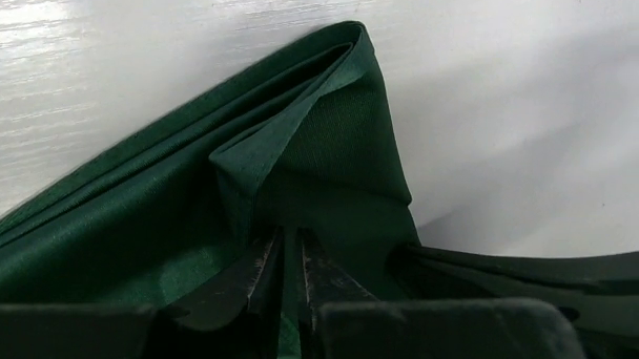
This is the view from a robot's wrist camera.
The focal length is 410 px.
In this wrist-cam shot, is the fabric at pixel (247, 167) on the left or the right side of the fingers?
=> Left.
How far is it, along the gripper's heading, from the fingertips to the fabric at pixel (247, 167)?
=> 1 cm.
